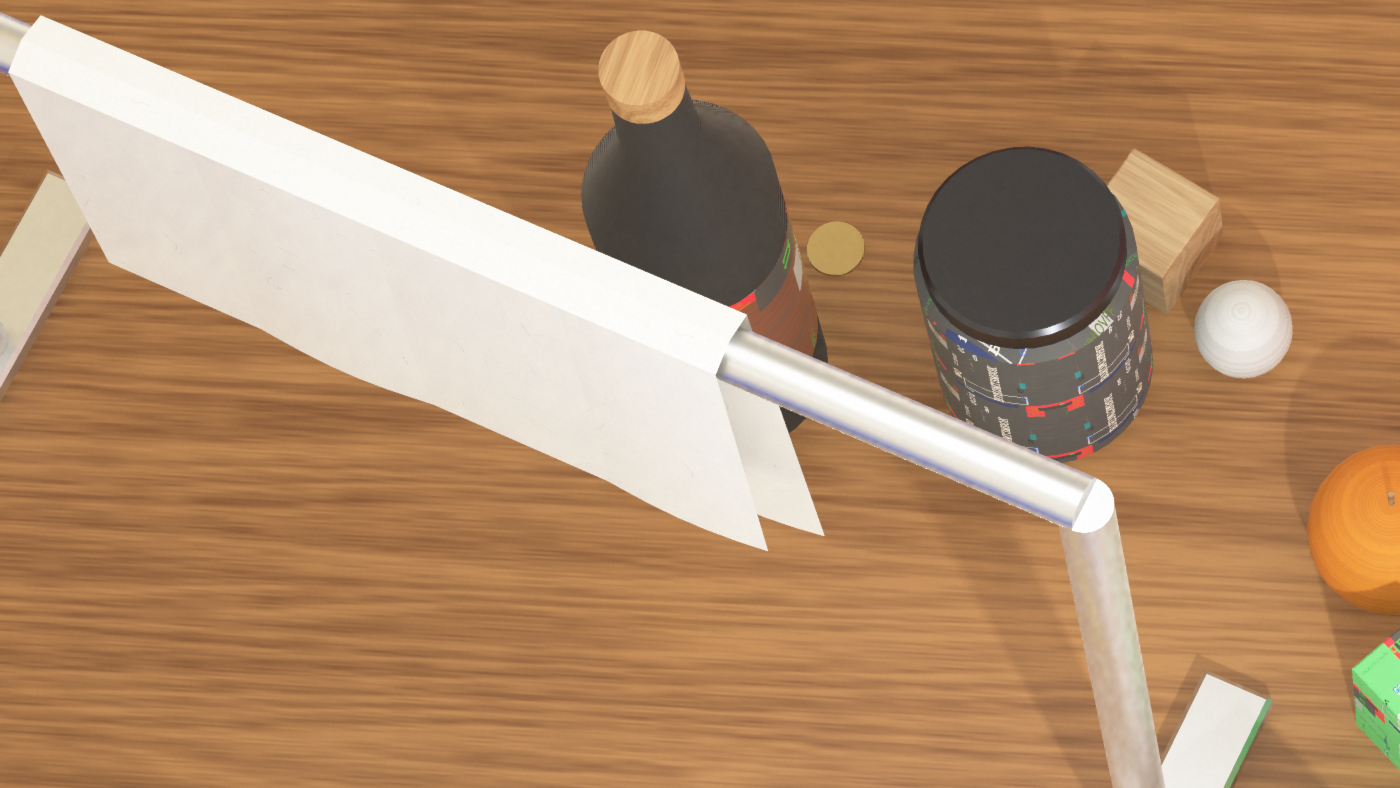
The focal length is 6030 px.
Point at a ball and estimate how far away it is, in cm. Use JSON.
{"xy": [1243, 329], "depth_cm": 242.5}
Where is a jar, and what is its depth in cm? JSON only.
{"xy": [1034, 302], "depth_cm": 233.2}
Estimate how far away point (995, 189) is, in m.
2.351
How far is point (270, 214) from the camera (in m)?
2.098
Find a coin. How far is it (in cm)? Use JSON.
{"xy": [835, 249], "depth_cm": 249.9}
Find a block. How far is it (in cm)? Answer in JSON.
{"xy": [1166, 225], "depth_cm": 244.2}
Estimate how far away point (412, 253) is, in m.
2.062
